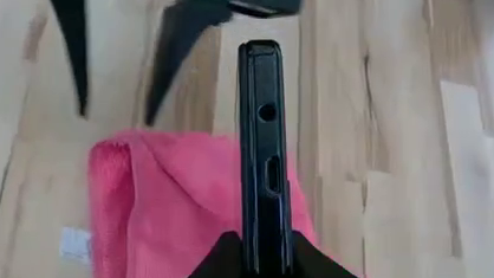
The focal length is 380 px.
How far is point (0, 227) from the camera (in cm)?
23.9
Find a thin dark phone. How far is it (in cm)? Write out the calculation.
Pixel: (267, 225)
Edge pixels: (242, 189), (288, 188)
Span in the image = sqrt((288 - 242)^2 + (189 - 188)^2) = 46 px
Real span ≈ 1.0 cm
Distance from the camera = focal length * real span / span in the image = 380 * 1.0 / 46 = 8.3 cm
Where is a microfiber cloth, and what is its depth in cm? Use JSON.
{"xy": [162, 174], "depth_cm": 25.5}
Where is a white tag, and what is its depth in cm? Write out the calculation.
Pixel: (76, 251)
Edge pixels: (74, 259), (79, 229)
Span in the image = sqrt((79 - 74)^2 + (259 - 229)^2) = 30 px
Real span ≈ 2.0 cm
Distance from the camera = focal length * real span / span in the image = 380 * 2.0 / 30 = 25.3 cm
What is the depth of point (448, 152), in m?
0.350
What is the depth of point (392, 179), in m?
0.325
